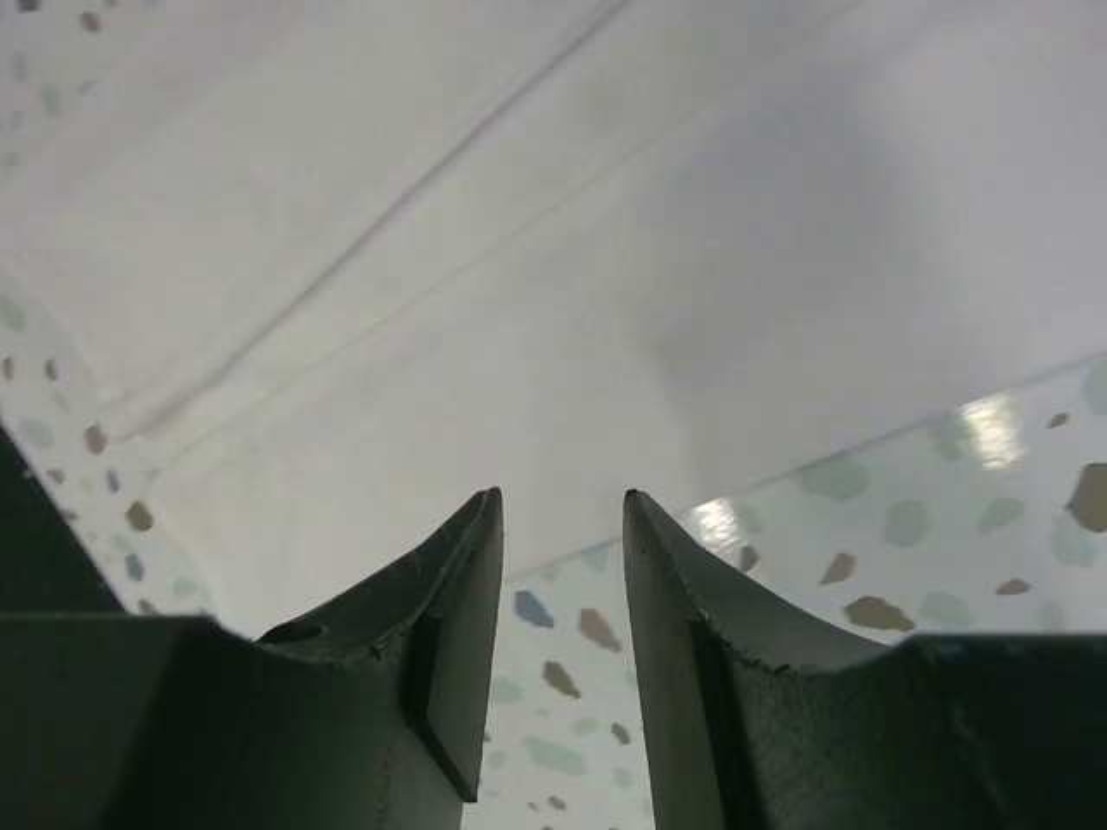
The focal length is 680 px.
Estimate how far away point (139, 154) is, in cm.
24.9
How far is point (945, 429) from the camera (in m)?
0.191
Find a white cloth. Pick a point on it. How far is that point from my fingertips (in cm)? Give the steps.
Where the fingertips would meet: at (560, 507), depth ~ 14.9 cm
White cloth: at (855, 251), depth ~ 18.3 cm
Ahead = object depth - fingertip depth = 18.3 - 14.9 = 3.4 cm
Right of the fingertips ~ 7.9 cm
Down from the fingertips ~ -6.5 cm
Total distance = sqrt(ahead**2 + right**2 + down**2) = sqrt(3.4**2 + 7.9**2 + (-6.5)**2) = 10.8 cm
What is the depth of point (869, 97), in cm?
17.1
